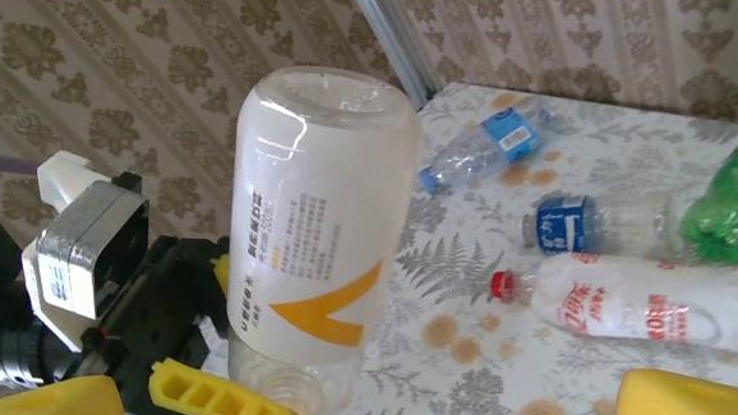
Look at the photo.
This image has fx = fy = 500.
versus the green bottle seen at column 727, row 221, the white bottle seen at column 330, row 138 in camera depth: closer
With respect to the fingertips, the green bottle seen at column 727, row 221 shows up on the right side of the frame.
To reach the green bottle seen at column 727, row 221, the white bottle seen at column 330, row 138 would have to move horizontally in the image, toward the right.
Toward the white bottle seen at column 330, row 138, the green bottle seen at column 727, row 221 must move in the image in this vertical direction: up.
